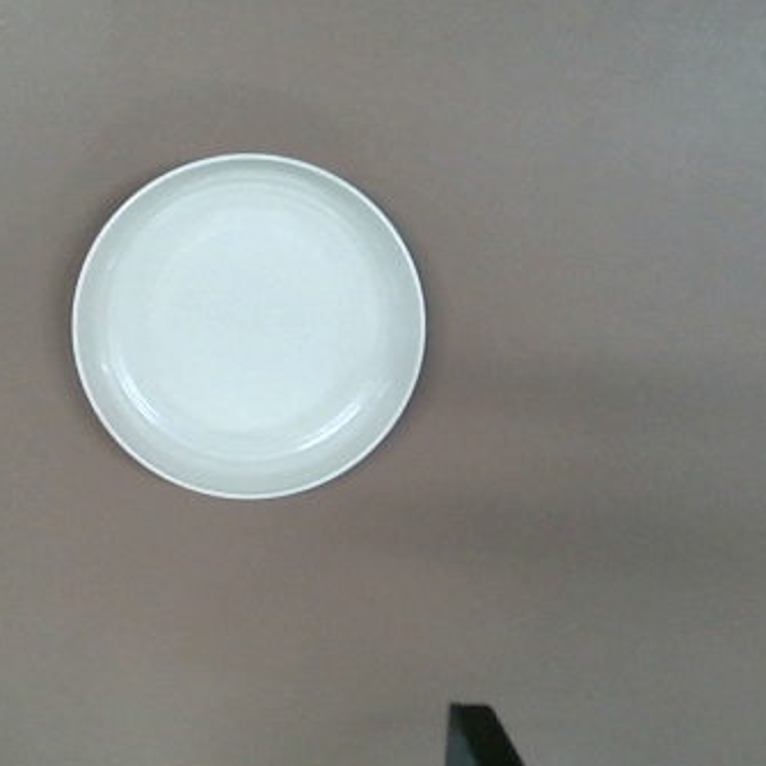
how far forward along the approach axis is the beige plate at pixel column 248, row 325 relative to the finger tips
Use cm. Close to 36.3 cm.
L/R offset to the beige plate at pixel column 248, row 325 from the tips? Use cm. 1.1 cm right or so.
